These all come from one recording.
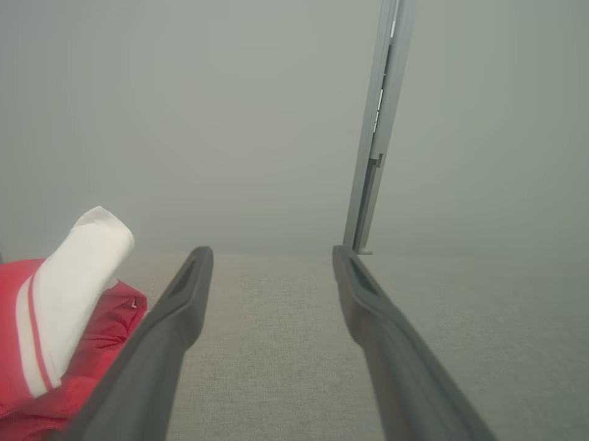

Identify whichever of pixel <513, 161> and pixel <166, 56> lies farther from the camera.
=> pixel <513, 161>
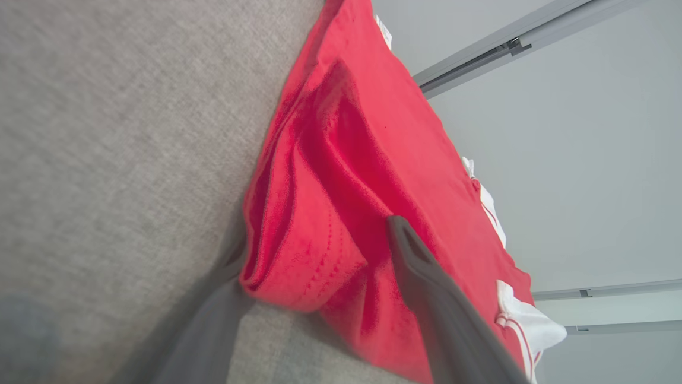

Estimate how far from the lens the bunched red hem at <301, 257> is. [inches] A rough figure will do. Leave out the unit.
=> 3
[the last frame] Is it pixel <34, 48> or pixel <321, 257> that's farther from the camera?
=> pixel <321, 257>
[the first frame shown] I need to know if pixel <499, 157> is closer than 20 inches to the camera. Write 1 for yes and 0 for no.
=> 0
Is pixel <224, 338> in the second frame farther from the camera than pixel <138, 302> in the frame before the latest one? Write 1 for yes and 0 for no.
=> 0
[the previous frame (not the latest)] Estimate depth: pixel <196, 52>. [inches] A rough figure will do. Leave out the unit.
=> 24
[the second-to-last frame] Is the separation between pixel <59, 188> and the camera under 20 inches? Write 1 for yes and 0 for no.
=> 0
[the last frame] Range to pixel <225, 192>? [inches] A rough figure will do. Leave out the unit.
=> 3
